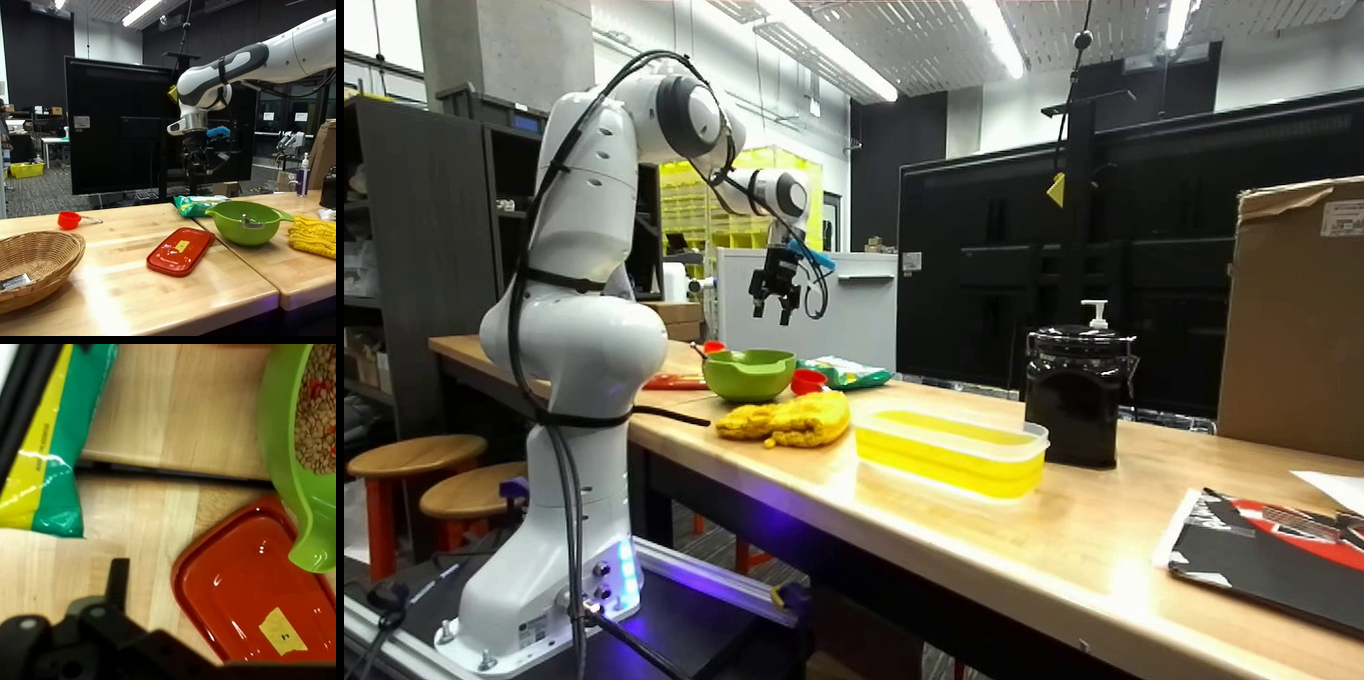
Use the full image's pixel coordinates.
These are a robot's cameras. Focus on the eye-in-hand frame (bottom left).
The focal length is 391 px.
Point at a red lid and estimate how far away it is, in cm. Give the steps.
Pixel: (247, 579)
Opposite edges: (207, 642), (321, 574)
Size in pixels = √((321 - 207)² + (642 - 574)²) = 133 px
Physical size ≈ 11.7 cm
Distance from the camera = focal length · physical size / size in pixels = 391 · 11.7 / 133 = 34.4 cm
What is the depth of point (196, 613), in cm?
33.3
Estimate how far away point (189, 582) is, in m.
0.319
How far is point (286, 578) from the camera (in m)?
0.341
